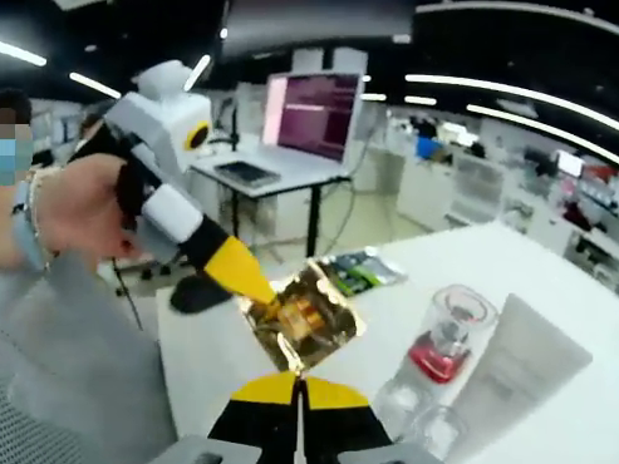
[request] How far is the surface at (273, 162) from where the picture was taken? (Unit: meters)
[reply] 0.629 meters.
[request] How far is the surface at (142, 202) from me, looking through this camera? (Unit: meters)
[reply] 0.138 meters, roughly.
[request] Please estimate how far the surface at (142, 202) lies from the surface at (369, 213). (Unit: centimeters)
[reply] Close to 304.4 centimeters.
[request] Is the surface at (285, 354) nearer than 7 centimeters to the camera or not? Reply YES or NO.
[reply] NO
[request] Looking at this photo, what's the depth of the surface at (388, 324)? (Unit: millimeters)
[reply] 348 millimeters or so.
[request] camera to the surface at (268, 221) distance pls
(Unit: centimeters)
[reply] About 213.2 centimeters.
